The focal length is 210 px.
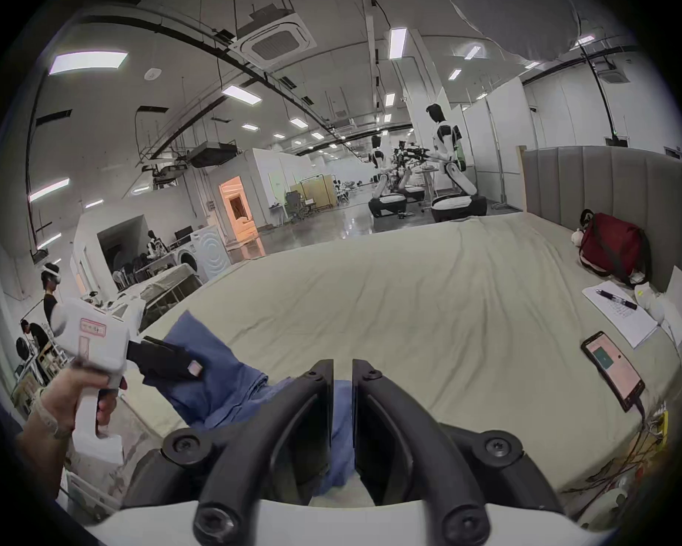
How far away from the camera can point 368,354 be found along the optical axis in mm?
361

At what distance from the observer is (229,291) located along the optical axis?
90.6cm

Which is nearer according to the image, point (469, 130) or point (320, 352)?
point (320, 352)

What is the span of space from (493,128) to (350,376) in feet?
12.095

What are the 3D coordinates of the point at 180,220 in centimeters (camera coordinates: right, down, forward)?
(-588.1, -192.6, 611.1)

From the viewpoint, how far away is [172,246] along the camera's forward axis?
8.015 feet

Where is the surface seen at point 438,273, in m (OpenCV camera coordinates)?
(0.277, 0.001, 0.553)

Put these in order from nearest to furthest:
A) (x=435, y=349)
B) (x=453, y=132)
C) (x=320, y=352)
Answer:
(x=435, y=349)
(x=320, y=352)
(x=453, y=132)

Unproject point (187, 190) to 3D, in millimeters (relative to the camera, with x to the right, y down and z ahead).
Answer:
(-5882, -3169, 6249)

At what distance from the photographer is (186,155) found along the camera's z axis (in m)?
5.372

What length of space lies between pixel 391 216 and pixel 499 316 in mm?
3732

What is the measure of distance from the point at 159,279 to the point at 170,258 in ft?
4.555

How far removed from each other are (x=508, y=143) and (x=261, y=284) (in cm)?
335.4

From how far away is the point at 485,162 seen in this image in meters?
2.718

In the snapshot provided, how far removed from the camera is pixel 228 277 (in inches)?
45.59

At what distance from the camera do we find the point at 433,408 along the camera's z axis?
226mm

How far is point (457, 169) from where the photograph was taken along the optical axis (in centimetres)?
207.7

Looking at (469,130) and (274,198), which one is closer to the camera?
(469,130)

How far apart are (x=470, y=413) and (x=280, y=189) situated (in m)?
8.273

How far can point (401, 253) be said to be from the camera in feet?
2.515

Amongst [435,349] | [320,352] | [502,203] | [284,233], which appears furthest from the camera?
[284,233]

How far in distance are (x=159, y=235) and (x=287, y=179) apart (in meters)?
5.218

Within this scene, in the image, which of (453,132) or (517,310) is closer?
(517,310)
